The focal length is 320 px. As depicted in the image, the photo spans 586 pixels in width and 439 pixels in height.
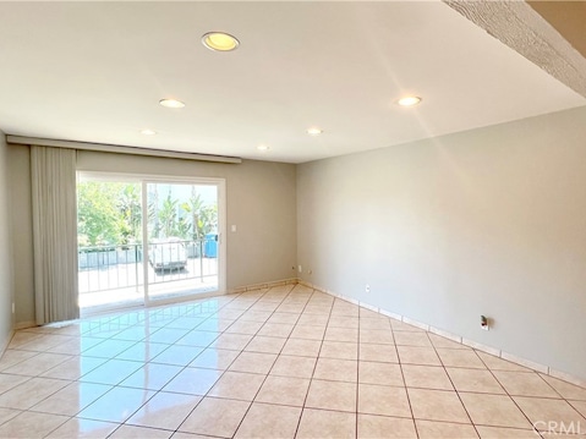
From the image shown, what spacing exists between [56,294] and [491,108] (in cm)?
499

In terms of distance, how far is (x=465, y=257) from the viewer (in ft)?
10.4

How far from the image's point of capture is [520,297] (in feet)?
9.01

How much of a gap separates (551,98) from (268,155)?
139 inches

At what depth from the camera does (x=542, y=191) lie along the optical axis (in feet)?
8.44

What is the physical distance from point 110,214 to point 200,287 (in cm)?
178

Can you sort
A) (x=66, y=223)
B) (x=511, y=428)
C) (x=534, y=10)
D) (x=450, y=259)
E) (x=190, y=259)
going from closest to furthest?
(x=534, y=10), (x=511, y=428), (x=450, y=259), (x=66, y=223), (x=190, y=259)

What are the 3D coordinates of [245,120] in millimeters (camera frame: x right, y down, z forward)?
(-416, -884, 2881)

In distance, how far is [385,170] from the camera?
13.3ft

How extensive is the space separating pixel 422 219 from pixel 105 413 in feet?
11.0

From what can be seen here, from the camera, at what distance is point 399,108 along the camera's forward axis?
2.47 meters

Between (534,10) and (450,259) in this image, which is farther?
(450,259)

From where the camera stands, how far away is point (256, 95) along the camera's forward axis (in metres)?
2.24

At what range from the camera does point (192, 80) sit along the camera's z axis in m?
1.98

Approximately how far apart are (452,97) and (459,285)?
198 centimetres

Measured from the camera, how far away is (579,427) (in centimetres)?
194

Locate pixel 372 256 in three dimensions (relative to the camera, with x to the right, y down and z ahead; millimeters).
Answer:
(1107, 505, 4342)

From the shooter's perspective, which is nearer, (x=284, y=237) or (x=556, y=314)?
(x=556, y=314)

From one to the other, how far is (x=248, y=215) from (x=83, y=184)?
7.61 feet

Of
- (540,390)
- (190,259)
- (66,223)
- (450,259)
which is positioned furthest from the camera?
(190,259)

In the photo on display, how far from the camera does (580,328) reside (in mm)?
2377

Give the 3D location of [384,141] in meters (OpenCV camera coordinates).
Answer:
(1.10, -0.93, 3.72)

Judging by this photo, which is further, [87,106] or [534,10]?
[87,106]
